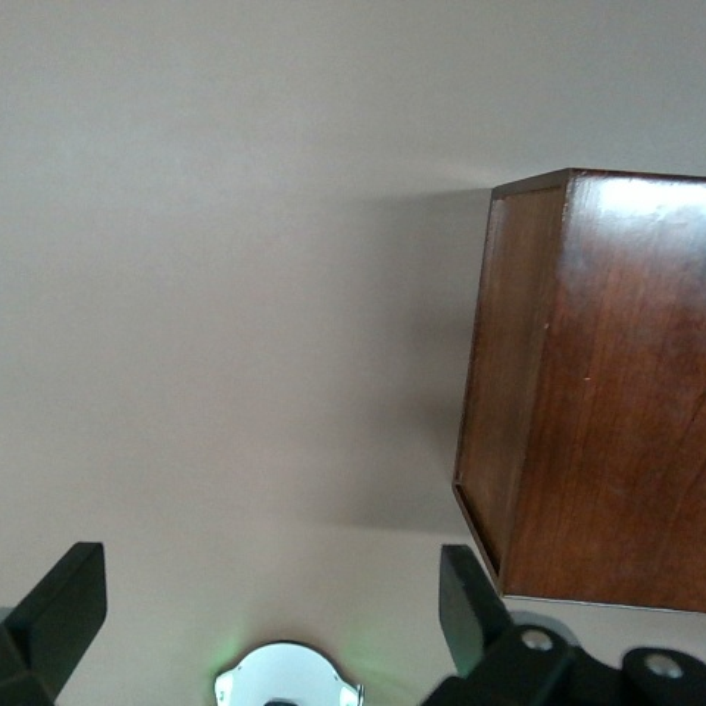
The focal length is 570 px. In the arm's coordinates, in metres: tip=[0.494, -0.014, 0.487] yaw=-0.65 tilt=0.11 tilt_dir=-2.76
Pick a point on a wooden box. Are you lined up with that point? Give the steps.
Wooden box: at (615, 456)
Going straight down, the gripper lands at: (323, 334)
Gap right in the picture ≈ 0.234 m
Gap up in the picture ≈ -0.071 m
Picture right, in the arm's axes = (cos(yaw), sin(yaw)) = (cos(-0.65), sin(-0.65)) = (0.796, -0.605)
Picture up, in the arm's axes = (-sin(yaw), cos(yaw)) = (0.605, 0.796)
Move = gap right × picture right + gap up × picture up = 0.234 × (0.796, -0.605) + (-0.071) × (0.605, 0.796) = (0.143, -0.198) m
New position = tip + move = (0.494, -0.014) + (0.143, -0.198) = (0.637, -0.212) m
Length of the move = √(0.143² + (-0.198)²) = 0.244 m
Lined up (within 0.02 m)? 0.244 ≥ 0.02, so no
